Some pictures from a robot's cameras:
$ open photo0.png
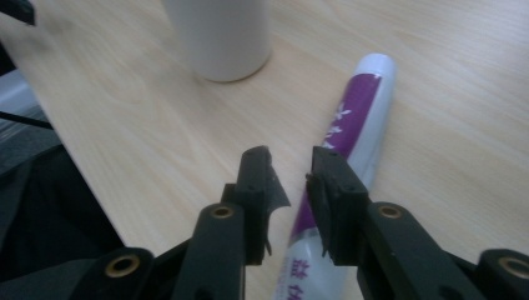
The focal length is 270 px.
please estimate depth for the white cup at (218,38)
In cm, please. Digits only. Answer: 17.8
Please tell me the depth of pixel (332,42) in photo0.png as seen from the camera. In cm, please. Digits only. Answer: 22.9
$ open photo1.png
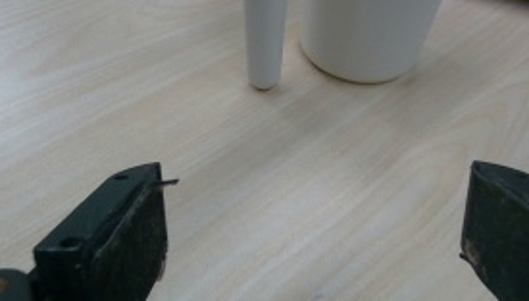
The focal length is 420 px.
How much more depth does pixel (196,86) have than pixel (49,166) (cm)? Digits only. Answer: 3.8
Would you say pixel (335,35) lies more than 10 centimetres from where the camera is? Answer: yes
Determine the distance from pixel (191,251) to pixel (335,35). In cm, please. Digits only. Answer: 12.5
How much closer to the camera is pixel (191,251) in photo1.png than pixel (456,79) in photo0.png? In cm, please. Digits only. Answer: 3.2
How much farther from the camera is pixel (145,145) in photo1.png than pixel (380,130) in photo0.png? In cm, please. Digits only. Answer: 4.0
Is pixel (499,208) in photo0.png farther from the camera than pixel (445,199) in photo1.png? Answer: no
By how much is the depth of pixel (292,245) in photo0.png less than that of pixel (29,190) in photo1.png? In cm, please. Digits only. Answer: 5.6
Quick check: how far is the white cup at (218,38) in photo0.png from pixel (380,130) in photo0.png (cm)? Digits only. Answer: 11.7
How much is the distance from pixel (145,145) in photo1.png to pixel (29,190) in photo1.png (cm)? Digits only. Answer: 5.0
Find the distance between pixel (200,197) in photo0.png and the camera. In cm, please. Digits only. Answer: 17.0
